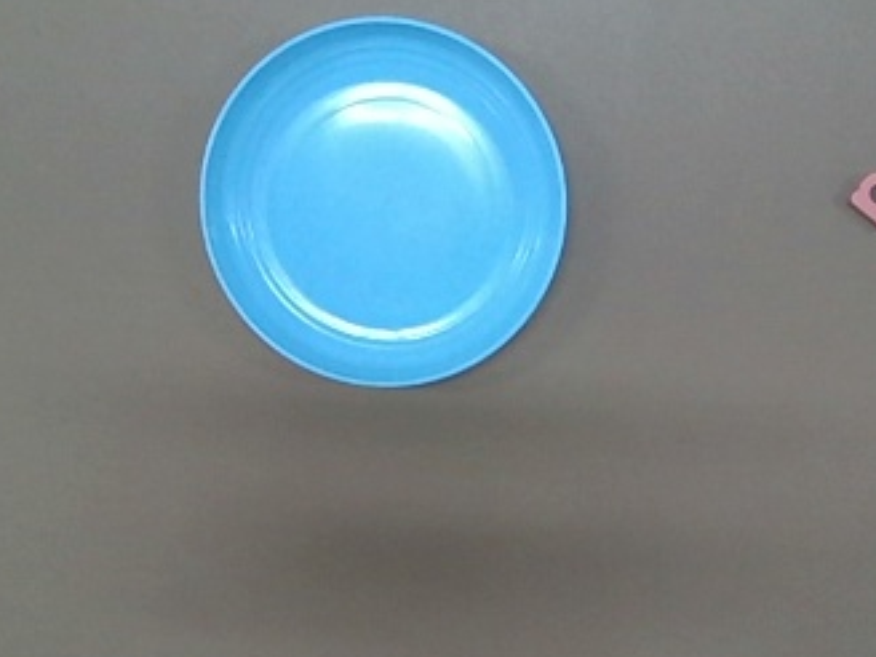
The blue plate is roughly 7.7 inches across.
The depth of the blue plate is 22.6 inches.
